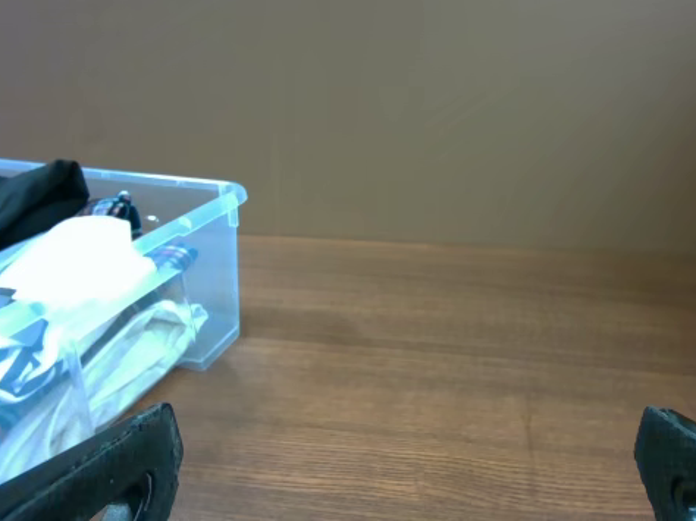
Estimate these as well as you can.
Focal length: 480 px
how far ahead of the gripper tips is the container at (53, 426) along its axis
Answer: 0.141 m
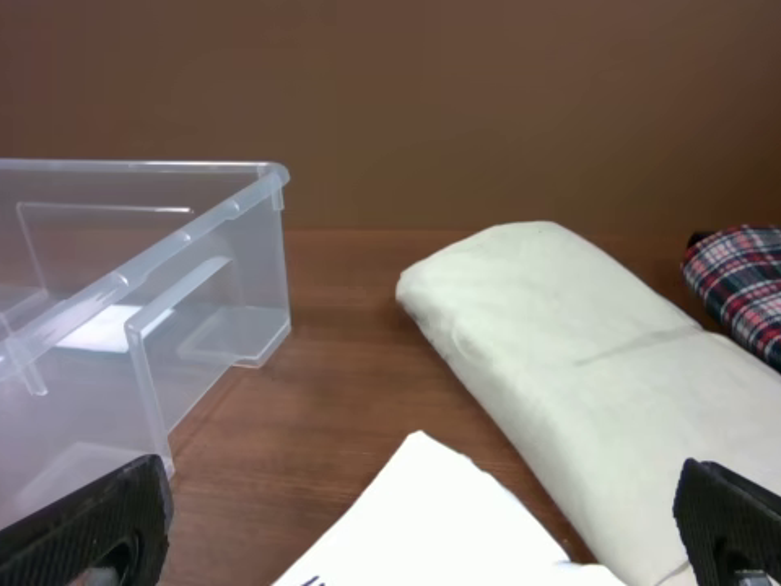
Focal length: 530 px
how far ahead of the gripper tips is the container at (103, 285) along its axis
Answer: 0.151 m
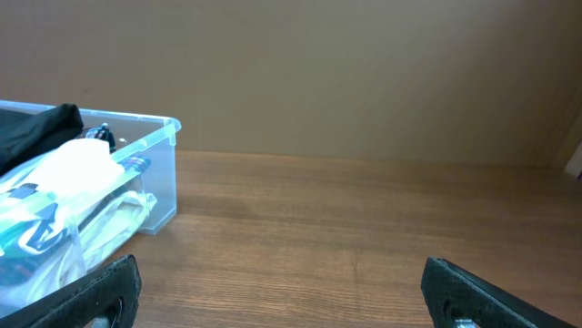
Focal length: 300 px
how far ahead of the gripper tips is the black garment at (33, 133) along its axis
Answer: 0.257 m
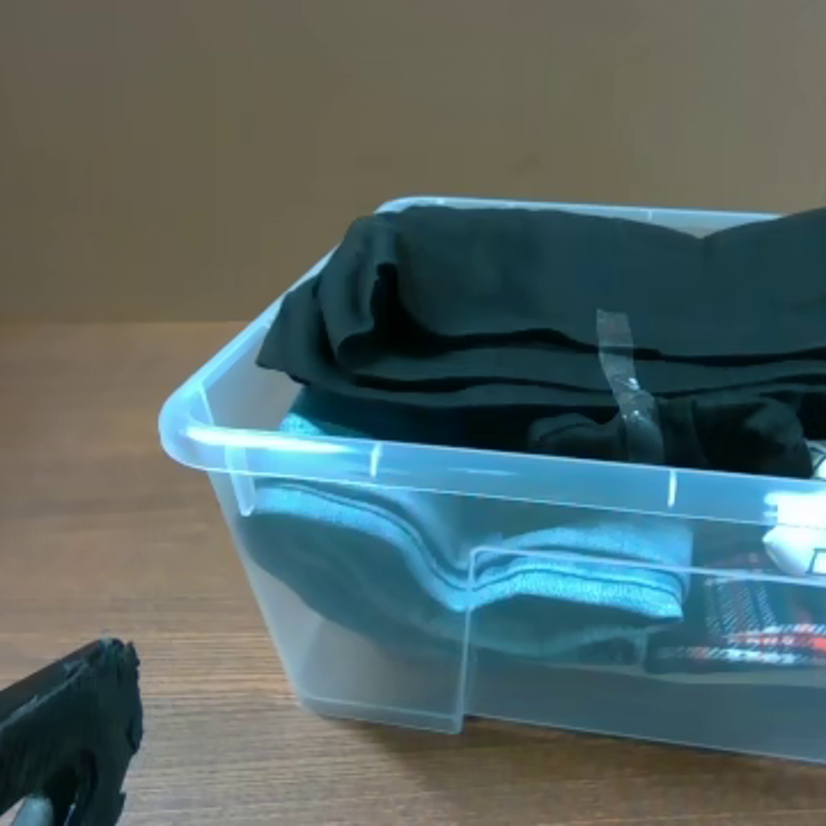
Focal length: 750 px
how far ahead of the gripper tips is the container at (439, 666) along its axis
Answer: 0.126 m
